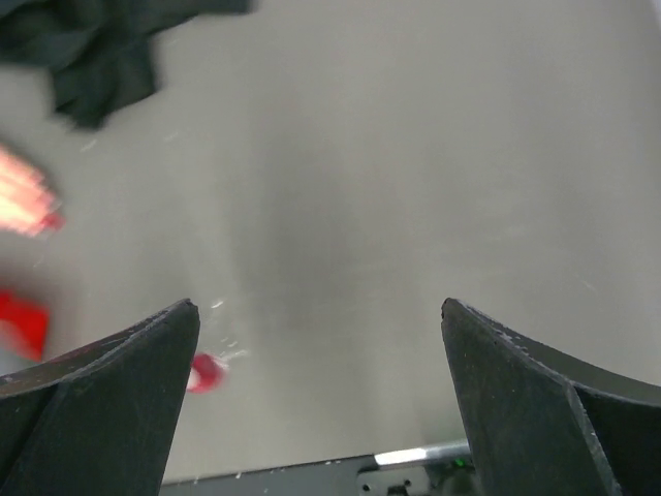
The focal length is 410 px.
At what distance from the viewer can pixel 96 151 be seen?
475 mm

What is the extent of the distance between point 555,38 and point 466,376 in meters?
0.363

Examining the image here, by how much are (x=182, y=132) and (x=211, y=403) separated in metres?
0.299

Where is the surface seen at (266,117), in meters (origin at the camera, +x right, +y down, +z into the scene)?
(-0.066, -0.140, 0.421)

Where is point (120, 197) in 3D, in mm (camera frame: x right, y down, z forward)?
(-244, -62, 467)

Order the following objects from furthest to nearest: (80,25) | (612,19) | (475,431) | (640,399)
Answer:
(80,25), (612,19), (475,431), (640,399)

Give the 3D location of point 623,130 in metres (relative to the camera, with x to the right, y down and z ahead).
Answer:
(0.251, -0.103, 0.342)

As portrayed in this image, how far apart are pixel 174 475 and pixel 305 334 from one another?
22.8cm

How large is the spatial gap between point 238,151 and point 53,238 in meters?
0.265

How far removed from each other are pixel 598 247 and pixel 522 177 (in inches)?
3.47

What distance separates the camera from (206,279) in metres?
0.439

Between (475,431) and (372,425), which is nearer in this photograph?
(475,431)

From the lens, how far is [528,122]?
1.181ft

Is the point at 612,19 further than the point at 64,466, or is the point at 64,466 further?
the point at 612,19

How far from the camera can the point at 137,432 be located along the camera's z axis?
4.09 inches

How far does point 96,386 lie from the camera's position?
0.087m

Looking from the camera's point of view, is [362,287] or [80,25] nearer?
[362,287]

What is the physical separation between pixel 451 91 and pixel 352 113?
0.312ft

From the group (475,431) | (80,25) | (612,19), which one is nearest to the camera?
(475,431)

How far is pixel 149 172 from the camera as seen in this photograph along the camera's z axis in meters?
0.457

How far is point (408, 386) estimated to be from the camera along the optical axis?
385 mm

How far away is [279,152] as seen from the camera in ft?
1.370

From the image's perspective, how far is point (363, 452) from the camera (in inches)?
15.59
